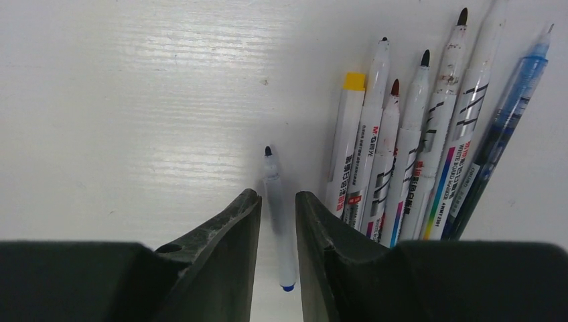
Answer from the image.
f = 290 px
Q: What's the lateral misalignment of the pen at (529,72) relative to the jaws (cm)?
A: It comes to 11.4 centimetres to the right.
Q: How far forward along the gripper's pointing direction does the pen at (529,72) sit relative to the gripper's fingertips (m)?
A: Around 0.031 metres forward.
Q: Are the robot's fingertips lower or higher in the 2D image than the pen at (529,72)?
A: In the 2D image, the robot's fingertips appear lower than the pen at (529,72).
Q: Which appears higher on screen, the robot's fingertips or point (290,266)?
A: The robot's fingertips are higher in the image.
